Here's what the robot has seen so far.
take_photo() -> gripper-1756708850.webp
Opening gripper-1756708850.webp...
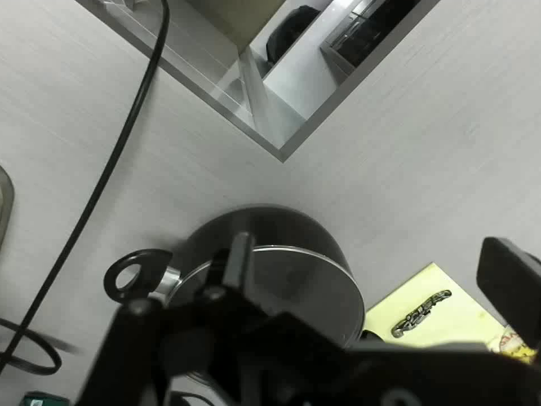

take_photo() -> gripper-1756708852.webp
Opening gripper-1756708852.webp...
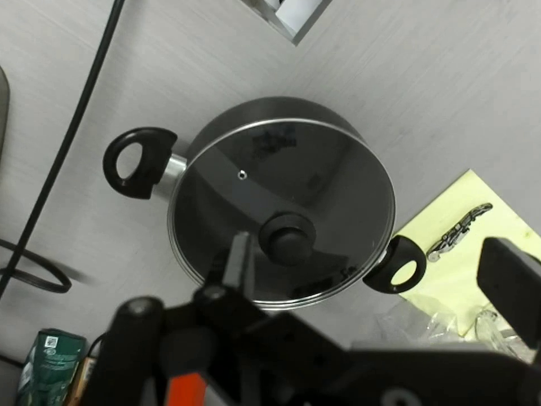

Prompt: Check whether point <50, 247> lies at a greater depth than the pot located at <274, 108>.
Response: yes

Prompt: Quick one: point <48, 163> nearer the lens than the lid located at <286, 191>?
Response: no

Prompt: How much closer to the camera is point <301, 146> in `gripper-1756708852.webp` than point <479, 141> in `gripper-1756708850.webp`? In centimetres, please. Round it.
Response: 12 centimetres

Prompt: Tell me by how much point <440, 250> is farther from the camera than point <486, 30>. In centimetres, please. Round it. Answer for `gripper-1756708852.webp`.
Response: 15 centimetres

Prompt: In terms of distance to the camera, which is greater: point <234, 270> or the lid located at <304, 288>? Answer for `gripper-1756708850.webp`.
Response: the lid located at <304, 288>

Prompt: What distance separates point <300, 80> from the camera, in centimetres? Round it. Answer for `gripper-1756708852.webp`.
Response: 48 centimetres

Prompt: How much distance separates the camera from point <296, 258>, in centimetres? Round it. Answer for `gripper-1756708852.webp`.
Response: 42 centimetres

